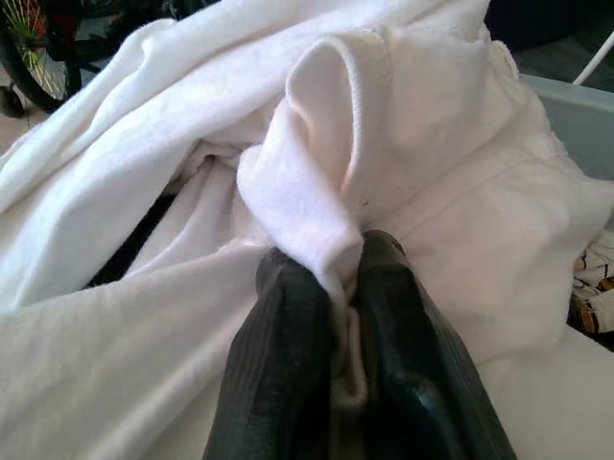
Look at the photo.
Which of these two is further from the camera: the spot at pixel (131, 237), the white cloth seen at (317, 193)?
the spot at pixel (131, 237)
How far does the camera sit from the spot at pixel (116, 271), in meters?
around 0.111 meters
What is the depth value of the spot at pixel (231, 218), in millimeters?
around 114 millimeters
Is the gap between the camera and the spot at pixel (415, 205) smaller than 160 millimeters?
yes
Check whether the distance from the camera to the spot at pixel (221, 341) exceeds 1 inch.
yes
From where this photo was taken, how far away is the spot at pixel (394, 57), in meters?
around 0.085 meters
